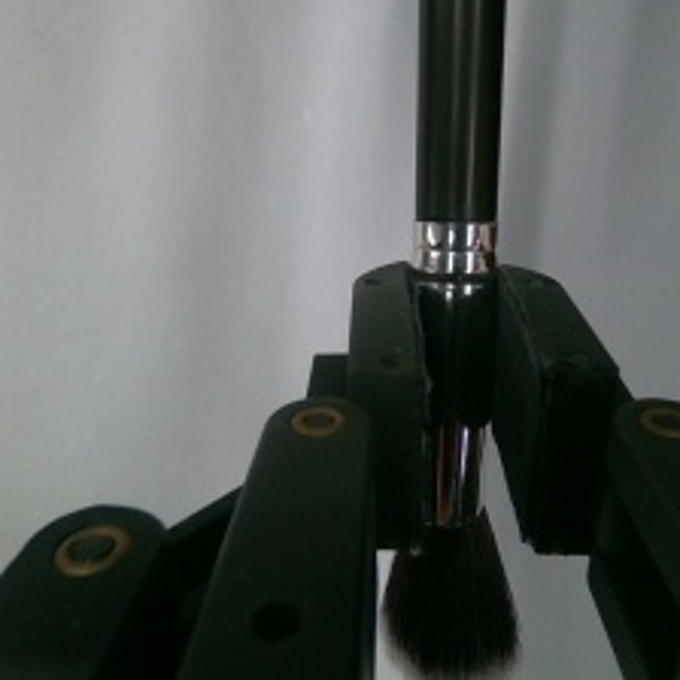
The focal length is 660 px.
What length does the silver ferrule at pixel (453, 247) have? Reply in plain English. At full length, the silver ferrule at pixel (453, 247) measures close to 1.0 centimetres.
